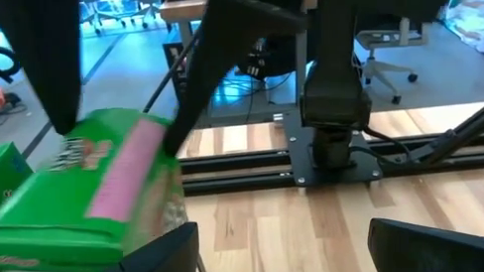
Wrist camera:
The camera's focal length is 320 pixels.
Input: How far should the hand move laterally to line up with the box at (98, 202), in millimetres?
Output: Should be 59 millimetres left.
